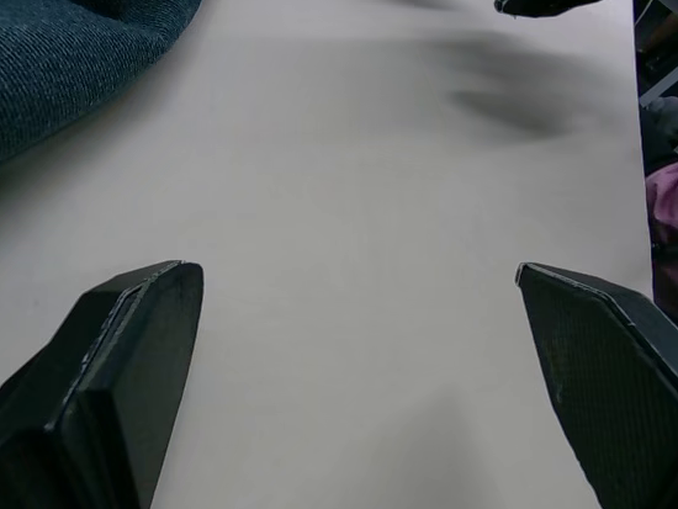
Operator: Pixel (147, 41) or pixel (646, 301): which one is farther away from the camera?
Robot: pixel (147, 41)
Operator: What's the camera depth reading for pixel (178, 398) (millimetres)?
Robot: 87 millimeters
Operator: how far is pixel (105, 486) from pixel (72, 335) in real life
In millimetres, please.
Robot: 20 millimeters
Operator: If you stretched a string from pixel (178, 398) straight to pixel (674, 335), how long would it be (millimetres)?
Robot: 79 millimeters
Operator: Need depth of pixel (72, 335) from the camera. In millimetres, please.
Robot: 63 millimeters
Operator: Work out how far pixel (616, 365) is from the camera's viewpoint. In millimetres, please.
Robot: 68 millimeters
